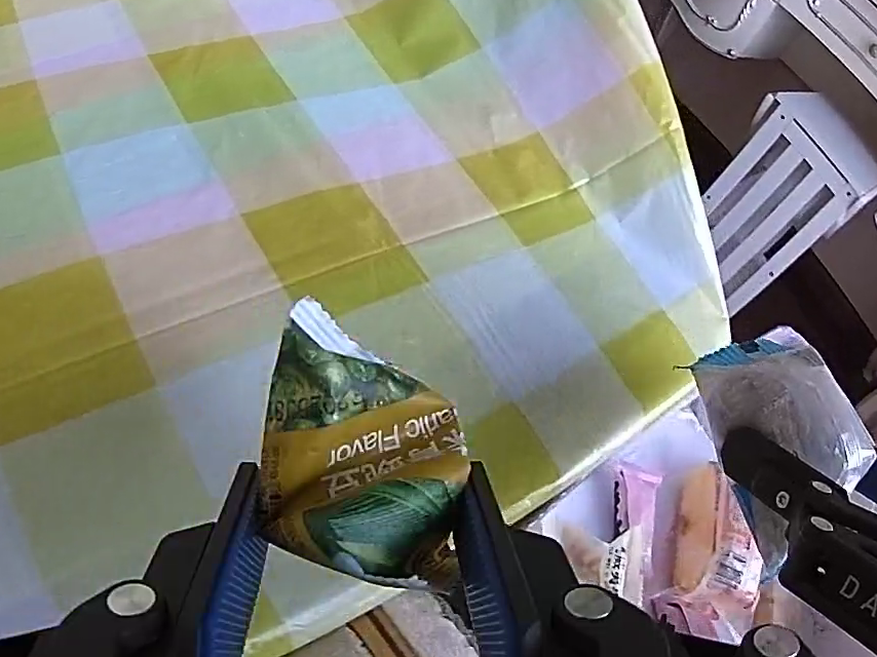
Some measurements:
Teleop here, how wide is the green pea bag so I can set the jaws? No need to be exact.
I'd estimate 37 mm.
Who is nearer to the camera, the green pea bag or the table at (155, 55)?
That would be the green pea bag.
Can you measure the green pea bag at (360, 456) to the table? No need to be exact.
Roughly 247 mm in a straight line.
